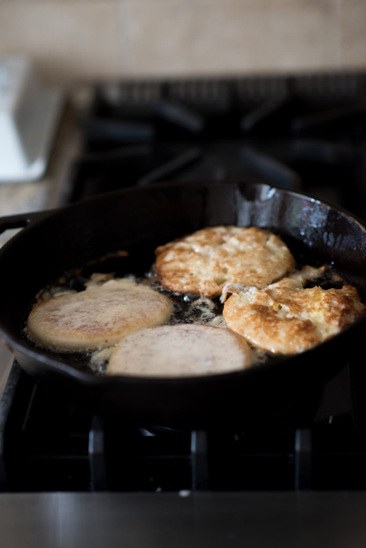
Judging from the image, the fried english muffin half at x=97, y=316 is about 9.3 centimeters long.
